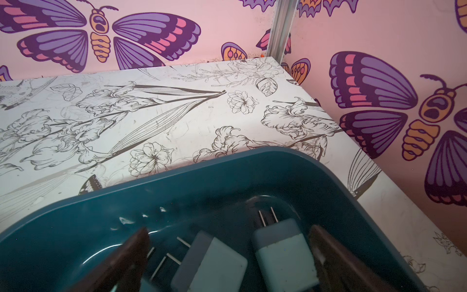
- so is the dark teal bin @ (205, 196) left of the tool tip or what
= yes
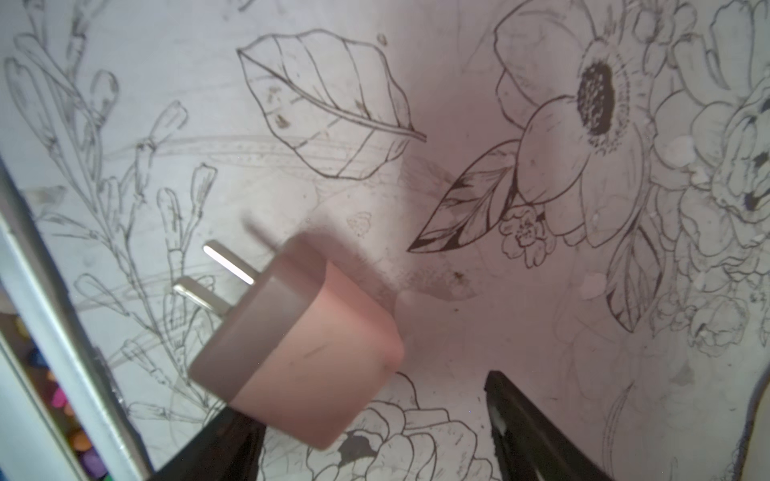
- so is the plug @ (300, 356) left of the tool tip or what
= yes
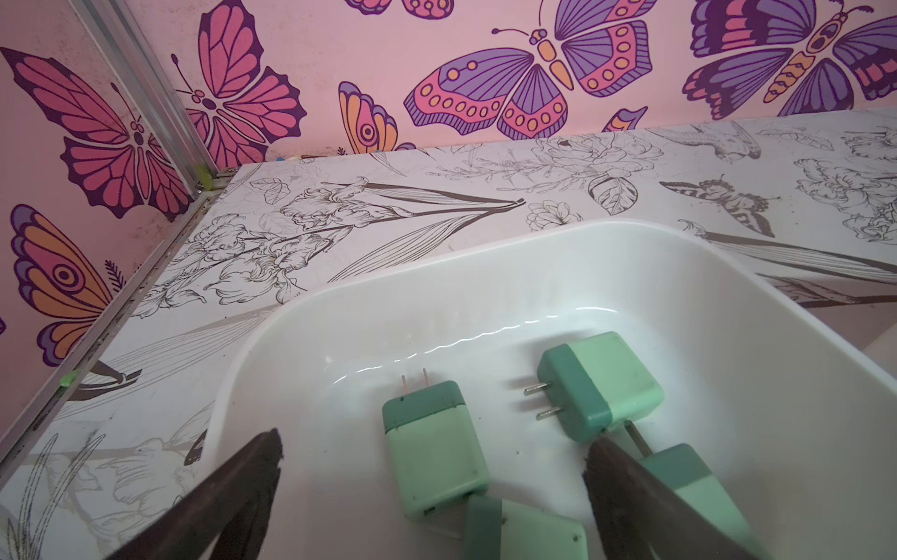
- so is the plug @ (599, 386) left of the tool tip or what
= no
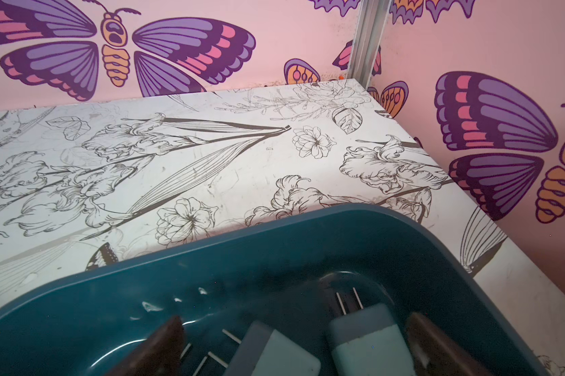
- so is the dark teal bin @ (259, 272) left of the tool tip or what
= yes
